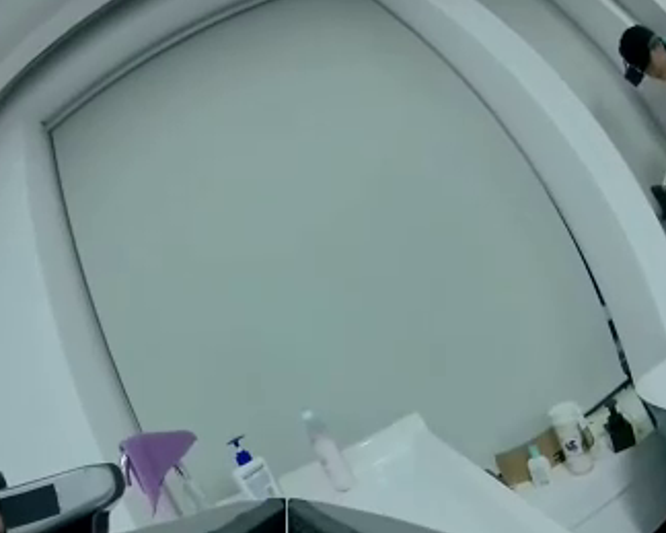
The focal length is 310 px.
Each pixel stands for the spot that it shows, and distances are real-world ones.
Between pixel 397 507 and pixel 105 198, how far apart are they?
1.263 meters

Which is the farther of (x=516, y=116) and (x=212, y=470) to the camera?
(x=516, y=116)

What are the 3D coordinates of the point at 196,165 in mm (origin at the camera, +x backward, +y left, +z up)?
(-993, 443, 354)

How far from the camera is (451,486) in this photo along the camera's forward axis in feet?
1.123

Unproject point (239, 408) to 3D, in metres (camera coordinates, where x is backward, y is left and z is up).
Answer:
(-0.770, 0.259, -0.390)

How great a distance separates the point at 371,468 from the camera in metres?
0.522

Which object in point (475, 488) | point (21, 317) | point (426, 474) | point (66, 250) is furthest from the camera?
point (66, 250)

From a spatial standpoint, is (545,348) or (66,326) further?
(545,348)

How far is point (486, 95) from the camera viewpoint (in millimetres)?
1046

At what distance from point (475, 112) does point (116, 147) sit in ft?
4.261

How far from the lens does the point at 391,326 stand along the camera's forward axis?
0.842m

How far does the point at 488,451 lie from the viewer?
74.6 cm

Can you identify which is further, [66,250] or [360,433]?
[66,250]

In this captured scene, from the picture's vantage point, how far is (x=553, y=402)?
31.06 inches

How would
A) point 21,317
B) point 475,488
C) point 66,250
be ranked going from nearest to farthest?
point 475,488 → point 21,317 → point 66,250

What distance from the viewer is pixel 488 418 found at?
0.772 m

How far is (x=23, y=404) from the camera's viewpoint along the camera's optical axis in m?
0.590

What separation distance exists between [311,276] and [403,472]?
56.3cm

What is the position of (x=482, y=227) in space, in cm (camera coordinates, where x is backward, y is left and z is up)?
(-93.1, -44.8, 13.0)

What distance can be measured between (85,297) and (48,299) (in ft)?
0.539

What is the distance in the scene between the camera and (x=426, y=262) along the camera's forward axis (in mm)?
896

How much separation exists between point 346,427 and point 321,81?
3.748 feet

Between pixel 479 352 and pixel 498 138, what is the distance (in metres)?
0.718
